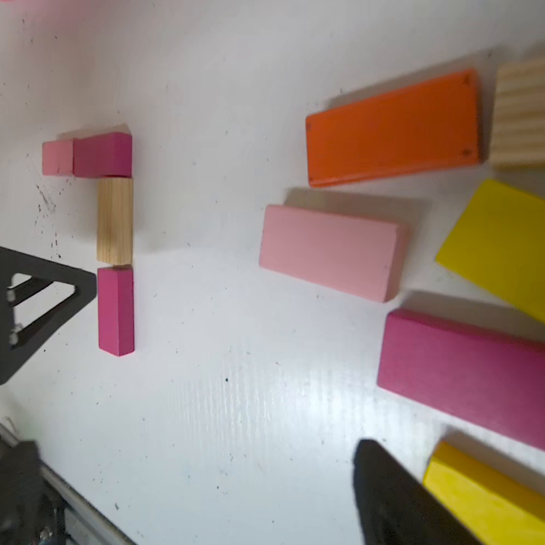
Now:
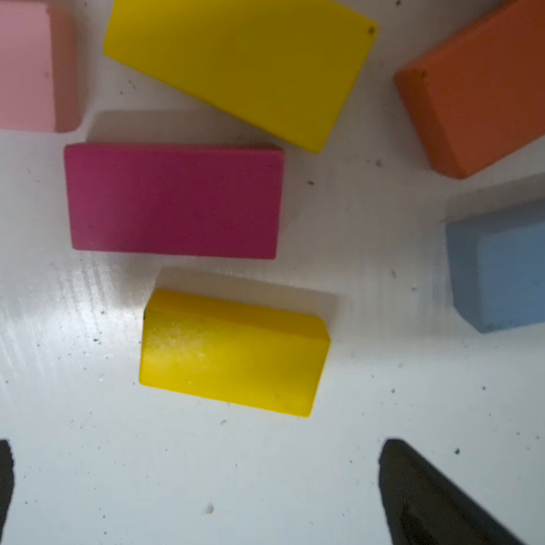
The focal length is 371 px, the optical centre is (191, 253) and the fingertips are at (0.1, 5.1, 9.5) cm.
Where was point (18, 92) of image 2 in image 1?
[362, 274]
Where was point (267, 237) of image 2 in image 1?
out of view
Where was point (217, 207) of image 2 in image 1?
[528, 397]
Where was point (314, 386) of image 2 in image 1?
out of view
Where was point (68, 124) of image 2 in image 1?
[389, 296]
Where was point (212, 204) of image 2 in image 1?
[522, 392]
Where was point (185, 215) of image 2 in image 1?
[490, 393]
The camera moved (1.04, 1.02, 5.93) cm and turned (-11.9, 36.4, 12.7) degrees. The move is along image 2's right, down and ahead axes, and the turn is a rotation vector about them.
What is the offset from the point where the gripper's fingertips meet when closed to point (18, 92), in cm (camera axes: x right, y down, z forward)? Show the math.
Same point in image 1: (362, 274)
Lens distortion: small, but non-square pixels can throw off triangulation
Depth ≈ 9.8 cm
Right of the camera ≈ -4.6 cm
Down from the camera ≈ -4.0 cm
Offset = (right, down, depth) − fingertips = (-4.6, -4.0, 9.8) − (0.1, 5.1, 9.5) = (-4.7, -9.1, 0.3) cm
Between the fingers? no
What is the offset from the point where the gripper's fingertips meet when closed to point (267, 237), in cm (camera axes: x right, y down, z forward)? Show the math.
Same point in image 1: out of view, so can't triangulate
Depth ≈ 10.6 cm
Right of the camera = (x − centre x) × depth / focal length = (267 − 191) × 10.6 / 371 = 2.2 cm
Down from the camera = (y − centre y) × depth / focal length = (237 − 253) × 10.6 / 371 = -0.5 cm
Offset = (right, down, depth) − fingertips = (2.2, -0.5, 10.6) − (0.1, 5.1, 9.5) = (2.1, -5.6, 1.1) cm
Between the fingers? no
